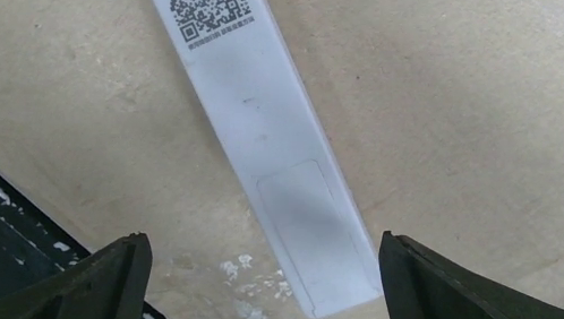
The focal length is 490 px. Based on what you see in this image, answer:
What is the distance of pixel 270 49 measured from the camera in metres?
0.168

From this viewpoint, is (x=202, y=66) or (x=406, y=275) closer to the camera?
(x=406, y=275)

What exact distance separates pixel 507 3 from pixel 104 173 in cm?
17.2

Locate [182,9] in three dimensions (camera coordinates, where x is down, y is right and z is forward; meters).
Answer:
(-0.051, -0.034, 0.166)

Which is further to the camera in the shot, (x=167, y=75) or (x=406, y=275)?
(x=167, y=75)

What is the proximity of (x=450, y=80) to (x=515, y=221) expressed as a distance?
64 mm

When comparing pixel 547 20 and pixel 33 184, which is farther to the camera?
pixel 33 184

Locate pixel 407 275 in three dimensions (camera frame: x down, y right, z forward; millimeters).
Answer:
(28, 30, 119)

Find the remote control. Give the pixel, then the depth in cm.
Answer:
[256, 141], 17.7 cm

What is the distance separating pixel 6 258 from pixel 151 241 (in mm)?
66

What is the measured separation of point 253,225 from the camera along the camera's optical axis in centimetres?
20.8

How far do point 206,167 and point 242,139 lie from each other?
33mm

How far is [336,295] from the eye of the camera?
190mm

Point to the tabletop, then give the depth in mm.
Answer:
(552, 41), 183 mm

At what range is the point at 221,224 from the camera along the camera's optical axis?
20.9cm

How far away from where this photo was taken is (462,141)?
194 mm

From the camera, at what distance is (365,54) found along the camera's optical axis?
0.615 ft

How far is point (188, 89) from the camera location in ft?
0.638

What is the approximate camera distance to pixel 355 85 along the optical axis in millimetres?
191
